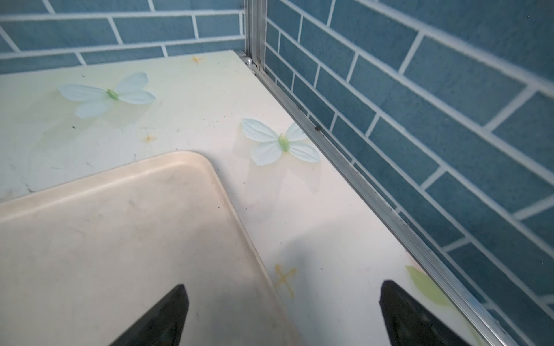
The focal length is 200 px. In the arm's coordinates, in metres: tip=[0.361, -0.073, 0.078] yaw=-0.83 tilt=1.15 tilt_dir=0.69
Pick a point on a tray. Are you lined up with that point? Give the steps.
Tray: at (139, 228)
Where the gripper would land if it went straight down: (270, 312)
Error right in the image ≈ -0.114 m
Error up in the image ≈ 0.056 m
Image right, in the arm's axes = (cos(yaw), sin(yaw)) = (cos(-0.83), sin(-0.83)) = (0.675, -0.738)
Image up, in the arm's axes = (-sin(yaw), cos(yaw)) = (0.738, 0.675)
Move = error right · image right + error up · image up = -0.114 · (0.675, -0.738) + 0.056 · (0.738, 0.675) = (-0.036, 0.122) m
Goal = tip + move = (0.361, -0.073) + (-0.036, 0.122) = (0.325, 0.049) m
Length of the move = √((-0.036)² + 0.122²) = 0.127 m
Lined up (within 0.02 m)? 0.127 ≥ 0.02, so no
